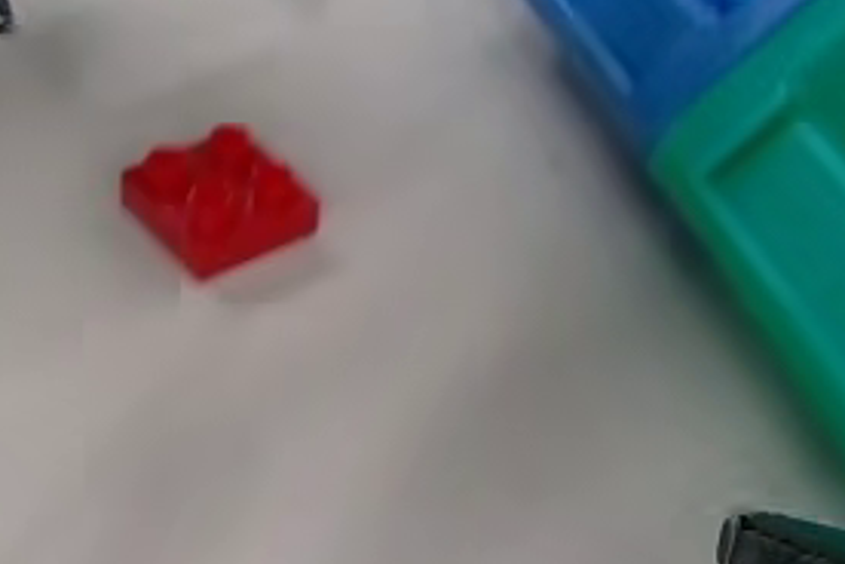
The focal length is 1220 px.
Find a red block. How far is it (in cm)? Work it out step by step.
Pixel: (221, 203)
Opposite edges: (166, 148), (272, 254)
Size in pixels = sqrt((272 - 166)^2 + (254 - 148)^2) = 150 px
Actual size ≈ 3.3 cm
Depth = focal length * actual size / size in pixels = 1220 * 3.3 / 150 = 26.8 cm
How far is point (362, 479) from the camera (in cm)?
22.5
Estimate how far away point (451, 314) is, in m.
0.255
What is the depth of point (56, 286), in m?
0.261
